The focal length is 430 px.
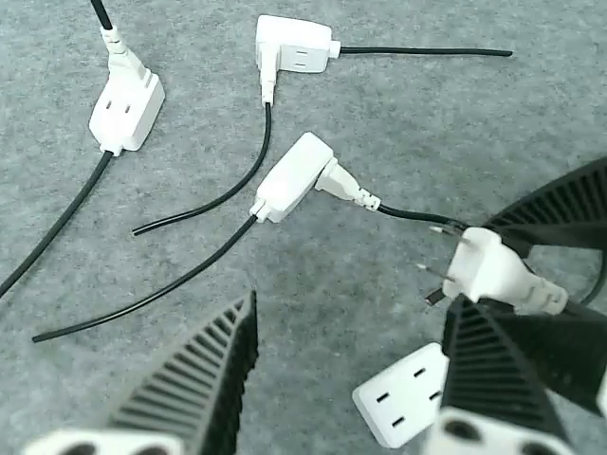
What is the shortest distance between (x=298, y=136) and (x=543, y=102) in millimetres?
148

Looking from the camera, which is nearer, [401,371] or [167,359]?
[167,359]

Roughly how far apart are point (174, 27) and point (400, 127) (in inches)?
5.93

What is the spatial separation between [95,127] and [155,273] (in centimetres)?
8.6

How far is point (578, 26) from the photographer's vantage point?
0.904 ft

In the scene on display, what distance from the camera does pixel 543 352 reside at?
0.380 ft

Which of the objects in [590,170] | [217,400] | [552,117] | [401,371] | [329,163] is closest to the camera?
[217,400]

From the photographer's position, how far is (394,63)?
0.855ft

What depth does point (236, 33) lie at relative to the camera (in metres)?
0.26

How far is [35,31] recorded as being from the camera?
0.26m

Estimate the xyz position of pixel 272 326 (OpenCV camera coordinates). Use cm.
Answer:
(-1.4, 4.7, 21.0)

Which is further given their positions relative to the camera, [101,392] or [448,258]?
[448,258]

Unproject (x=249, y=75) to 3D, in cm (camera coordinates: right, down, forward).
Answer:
(-3.1, -9.2, 25.5)

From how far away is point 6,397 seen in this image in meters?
0.20

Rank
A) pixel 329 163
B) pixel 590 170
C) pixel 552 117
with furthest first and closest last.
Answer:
pixel 552 117 > pixel 329 163 > pixel 590 170

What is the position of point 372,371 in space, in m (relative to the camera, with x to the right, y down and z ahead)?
(0.034, 0.068, 0.206)

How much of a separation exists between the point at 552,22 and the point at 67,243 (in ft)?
1.04

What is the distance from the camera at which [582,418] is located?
0.20m

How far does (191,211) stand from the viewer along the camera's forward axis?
0.22m

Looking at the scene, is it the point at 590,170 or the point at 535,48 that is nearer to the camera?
the point at 590,170

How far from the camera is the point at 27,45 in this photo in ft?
0.84

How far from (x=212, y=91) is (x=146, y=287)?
4.65 inches
